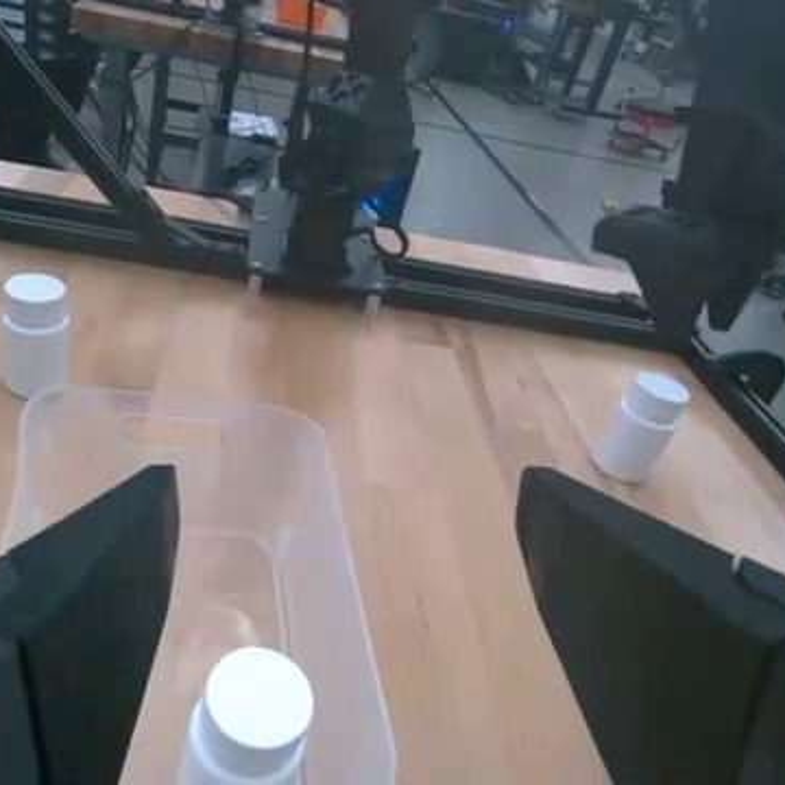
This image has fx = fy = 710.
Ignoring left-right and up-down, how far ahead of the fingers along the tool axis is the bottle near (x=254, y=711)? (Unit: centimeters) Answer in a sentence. The fingertips would draw even with the bottle near (x=254, y=711) after a forward move of 7.6 centimeters.
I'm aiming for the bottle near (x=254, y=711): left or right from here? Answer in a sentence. The side of the gripper that the bottle near (x=254, y=711) is on is the left.
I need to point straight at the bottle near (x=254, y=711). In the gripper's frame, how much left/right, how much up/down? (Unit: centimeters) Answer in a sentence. Aligning the claw with the bottle near (x=254, y=711) in gripper coordinates takes 2.2 centimeters left and 11.7 centimeters down.
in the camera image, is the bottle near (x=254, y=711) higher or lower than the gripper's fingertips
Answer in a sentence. In the camera image, the bottle near (x=254, y=711) appears lower than the gripper's fingertips.
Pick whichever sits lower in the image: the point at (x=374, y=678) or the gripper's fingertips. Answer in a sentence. The point at (x=374, y=678) is lower in the image.
